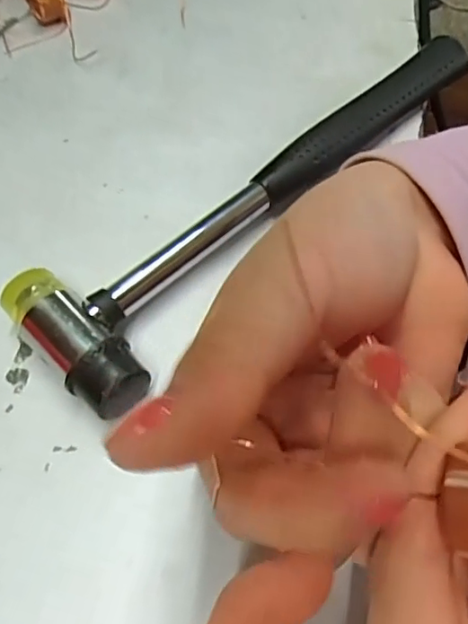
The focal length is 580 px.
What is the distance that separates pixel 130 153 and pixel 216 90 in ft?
0.186

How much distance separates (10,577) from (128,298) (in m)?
0.095

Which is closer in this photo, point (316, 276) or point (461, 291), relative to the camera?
point (316, 276)

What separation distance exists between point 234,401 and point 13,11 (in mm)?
306

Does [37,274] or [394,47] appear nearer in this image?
[37,274]

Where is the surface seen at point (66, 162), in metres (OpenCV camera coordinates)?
(-0.077, -0.069, 0.266)

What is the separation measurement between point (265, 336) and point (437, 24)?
162.8 centimetres

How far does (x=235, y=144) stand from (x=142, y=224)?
62 mm

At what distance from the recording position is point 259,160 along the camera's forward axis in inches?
10.35

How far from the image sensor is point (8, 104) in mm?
286

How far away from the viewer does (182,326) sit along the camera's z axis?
0.226 m

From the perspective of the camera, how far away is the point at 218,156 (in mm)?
267

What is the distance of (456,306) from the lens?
0.536 feet

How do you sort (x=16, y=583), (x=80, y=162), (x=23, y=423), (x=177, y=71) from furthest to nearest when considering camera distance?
1. (x=177, y=71)
2. (x=80, y=162)
3. (x=23, y=423)
4. (x=16, y=583)

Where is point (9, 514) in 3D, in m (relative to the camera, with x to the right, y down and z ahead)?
(-0.072, 0.065, 0.195)

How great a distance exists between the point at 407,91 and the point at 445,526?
0.204 metres

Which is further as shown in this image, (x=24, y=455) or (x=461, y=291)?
(x=24, y=455)

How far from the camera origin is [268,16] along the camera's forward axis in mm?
307

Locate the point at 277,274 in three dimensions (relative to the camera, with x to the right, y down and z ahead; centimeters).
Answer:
(1.0, -0.9, 13.6)

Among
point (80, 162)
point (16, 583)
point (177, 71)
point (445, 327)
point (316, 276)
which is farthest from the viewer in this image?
point (177, 71)

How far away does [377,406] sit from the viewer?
0.116 meters

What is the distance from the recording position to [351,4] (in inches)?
12.37

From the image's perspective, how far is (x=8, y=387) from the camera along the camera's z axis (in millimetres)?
216
